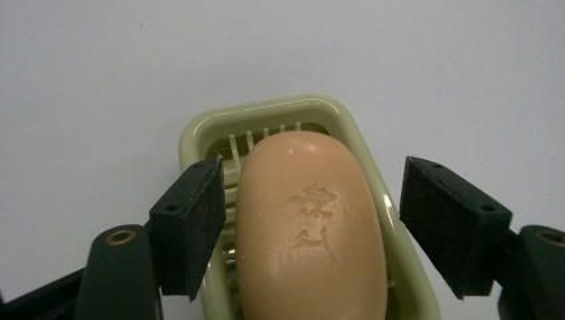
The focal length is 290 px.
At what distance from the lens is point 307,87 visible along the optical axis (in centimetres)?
19.1

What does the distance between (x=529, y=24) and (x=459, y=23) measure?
0.222ft

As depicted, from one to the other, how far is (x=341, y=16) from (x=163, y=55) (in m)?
0.14

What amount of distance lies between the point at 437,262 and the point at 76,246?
0.15 metres

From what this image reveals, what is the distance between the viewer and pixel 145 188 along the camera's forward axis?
0.490ft

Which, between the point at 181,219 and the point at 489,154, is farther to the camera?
the point at 489,154

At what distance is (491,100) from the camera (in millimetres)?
203

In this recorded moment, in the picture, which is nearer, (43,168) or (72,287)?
(72,287)

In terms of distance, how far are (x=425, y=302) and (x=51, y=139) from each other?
19.7 cm

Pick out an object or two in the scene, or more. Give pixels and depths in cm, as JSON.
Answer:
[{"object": "pale green soap dish", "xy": [347, 123], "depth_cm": 14.3}]

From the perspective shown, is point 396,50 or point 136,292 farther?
point 396,50

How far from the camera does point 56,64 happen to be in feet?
0.58

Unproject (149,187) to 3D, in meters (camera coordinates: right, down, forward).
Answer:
(-0.068, 0.015, 0.150)

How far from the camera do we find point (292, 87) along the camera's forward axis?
0.19 m

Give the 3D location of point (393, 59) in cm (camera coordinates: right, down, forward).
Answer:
(8.3, -7.4, 21.1)

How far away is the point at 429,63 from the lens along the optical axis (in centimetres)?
21.4

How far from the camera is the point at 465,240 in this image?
68mm

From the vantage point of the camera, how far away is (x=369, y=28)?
224 mm
